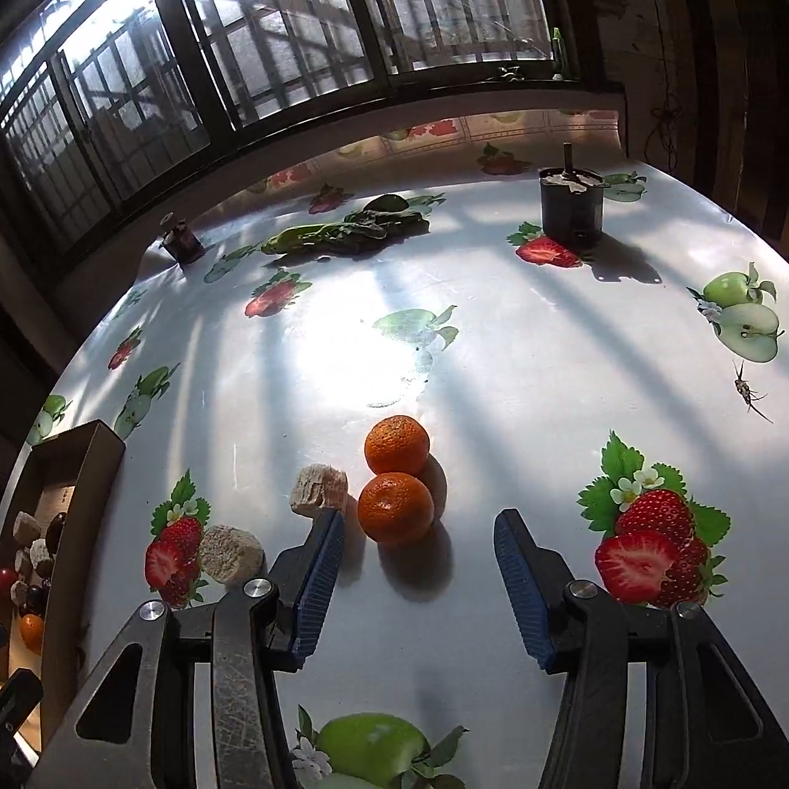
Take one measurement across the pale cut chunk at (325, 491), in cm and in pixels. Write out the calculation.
True size ≈ 2.7 cm
Edge pixels: (293, 486), (348, 496)
Size in pixels = √((348 − 293)² + (496 − 486)²) = 56 px
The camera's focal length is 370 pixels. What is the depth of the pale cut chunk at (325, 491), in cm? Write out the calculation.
Depth = focal length × true size ÷ size in pixels = 370 × 2.7 ÷ 56 = 17.8 cm
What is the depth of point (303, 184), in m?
0.510
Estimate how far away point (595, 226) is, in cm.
27.0
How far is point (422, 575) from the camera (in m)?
0.156
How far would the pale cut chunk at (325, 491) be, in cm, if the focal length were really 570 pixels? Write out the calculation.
Depth = focal length × true size ÷ size in pixels = 570 × 2.7 ÷ 56 = 27.5 cm
